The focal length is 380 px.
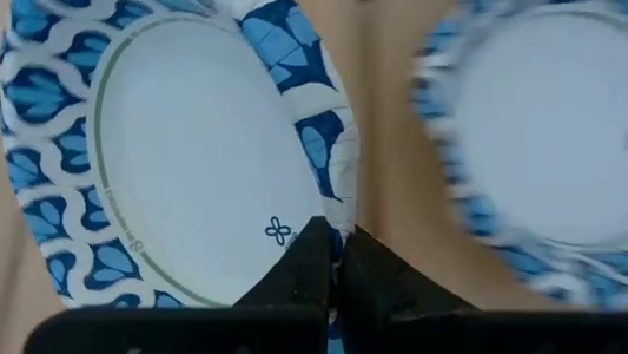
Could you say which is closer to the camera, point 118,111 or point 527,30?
point 118,111

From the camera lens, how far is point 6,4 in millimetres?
274

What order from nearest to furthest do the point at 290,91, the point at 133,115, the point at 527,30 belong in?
the point at 290,91, the point at 133,115, the point at 527,30

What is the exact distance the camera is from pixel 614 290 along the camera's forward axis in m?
0.17

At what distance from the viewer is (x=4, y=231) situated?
0.25 meters

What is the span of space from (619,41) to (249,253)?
21.1 centimetres

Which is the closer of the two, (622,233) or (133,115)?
(133,115)

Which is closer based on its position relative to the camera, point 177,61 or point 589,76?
point 177,61

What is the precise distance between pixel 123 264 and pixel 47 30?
0.10 meters

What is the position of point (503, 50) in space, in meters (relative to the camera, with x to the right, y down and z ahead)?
(0.097, -0.065, 0.198)

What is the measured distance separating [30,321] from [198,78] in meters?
0.22

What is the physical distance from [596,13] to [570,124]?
57mm

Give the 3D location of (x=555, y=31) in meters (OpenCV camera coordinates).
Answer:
(0.124, -0.075, 0.197)

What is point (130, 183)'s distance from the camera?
162 mm

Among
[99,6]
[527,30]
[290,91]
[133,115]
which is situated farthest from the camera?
[527,30]

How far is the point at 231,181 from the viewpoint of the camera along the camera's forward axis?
5.70 inches

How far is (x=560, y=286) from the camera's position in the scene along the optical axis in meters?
0.17

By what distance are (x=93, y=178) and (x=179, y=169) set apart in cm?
4.2

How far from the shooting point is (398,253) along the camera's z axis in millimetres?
219

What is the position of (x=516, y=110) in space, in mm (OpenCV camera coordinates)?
(105, -35, 200)

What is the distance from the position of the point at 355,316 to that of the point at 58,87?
14.6 centimetres

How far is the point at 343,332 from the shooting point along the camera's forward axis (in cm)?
8.9

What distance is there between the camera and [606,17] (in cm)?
19.6
